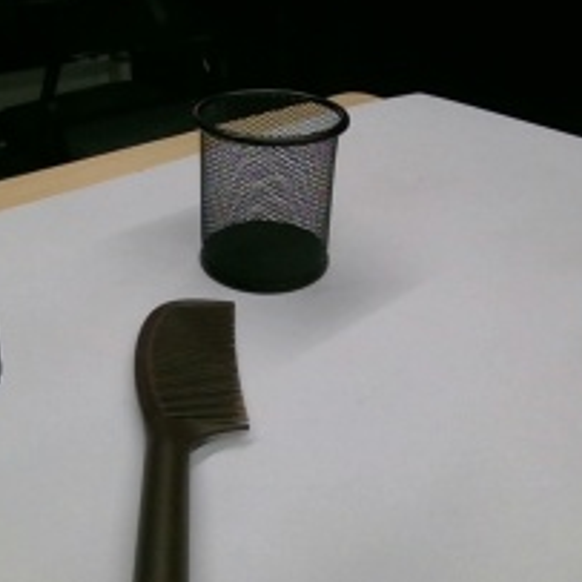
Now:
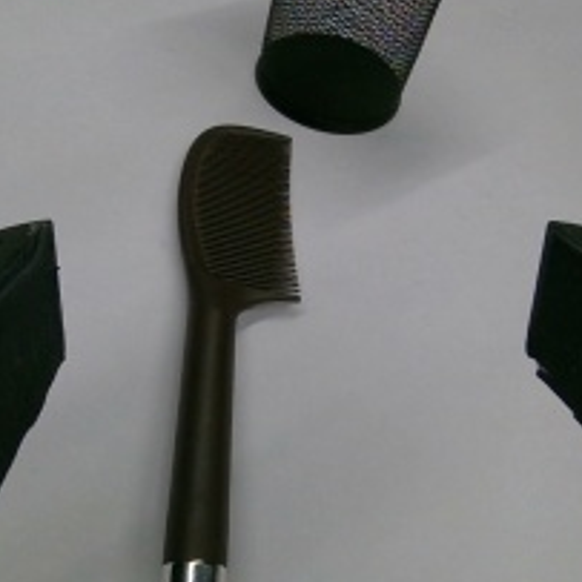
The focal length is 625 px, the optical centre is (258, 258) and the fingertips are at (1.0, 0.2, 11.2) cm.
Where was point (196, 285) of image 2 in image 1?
[152, 429]
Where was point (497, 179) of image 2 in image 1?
[427, 305]
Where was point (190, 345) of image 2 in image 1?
[146, 478]
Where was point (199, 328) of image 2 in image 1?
[155, 462]
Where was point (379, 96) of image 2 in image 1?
[307, 256]
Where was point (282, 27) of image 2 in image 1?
[215, 220]
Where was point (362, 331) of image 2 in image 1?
[313, 447]
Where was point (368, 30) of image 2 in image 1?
[286, 207]
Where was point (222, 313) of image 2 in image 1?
[175, 444]
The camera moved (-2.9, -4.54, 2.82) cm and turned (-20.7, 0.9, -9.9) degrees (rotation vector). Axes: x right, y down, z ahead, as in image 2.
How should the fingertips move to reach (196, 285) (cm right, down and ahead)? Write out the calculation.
Match in image 1: (152, 429)
Lens distortion: small
With the camera's turn undone = (152, 429) rotated by (20.7, -0.9, 9.9) degrees = (137, 179)
Parallax in y = 179 - 285 = -106 px
Pixels from centre = 179 - 258 = -79 px
Depth = (focal length * move down - pixels from centre * move ahead) / parallax = (625 * (-4.54) - (-79) * 2.82) / (-106) = (-2837.5 - (-222.78)) / (-106) = -2614.72 / (-106) = 24.7 cm
Right of the camera = (x - centre x) * depth / focal length = (196 - 258) * 24.7 / 625 = -2.5 cm
Down from the camera = (y - centre y) * depth / focal length = (285 - 258) * 24.7 / 625 = 1.1 cm
From the fingertips = (right, down, depth) - fingertips = (-2.5, 1.1, 24.7) - (1.0, 0.2, 11.2) = (-3.5, 0.9, 13.5) cm
Between the fingers? no
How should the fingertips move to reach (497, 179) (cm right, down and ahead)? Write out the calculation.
Match in image 1: (427, 305)
Lens distortion: small
With the camera's turn undone = (427, 305) rotated by (20.7, -0.9, 9.9) degrees = (431, 105)
Parallax in y = 105 - 179 = -74 px
Pixels from centre = 105 - 258 = -153 px
Depth = (focal length * move down - pixels from centre * move ahead) / parallax = (625 * (-4.54) - (-153) * 2.82) / (-74) = (-2837.5 - (-431.46)) / (-74) = -2406.04 / (-74) = 32.5 cm
Right of the camera = (x - centre x) * depth / focal length = (497 - 258) * 32.5 / 625 = 12.4 cm
Down from the camera = (y - centre y) * depth / focal length = (179 - 258) * 32.5 / 625 = -4.1 cm
From the fingertips = (right, down, depth) - fingertips = (12.4, -4.1, 32.5) - (1.0, 0.2, 11.2) = (11.4, -4.3, 21.3) cm
Between the fingers? no
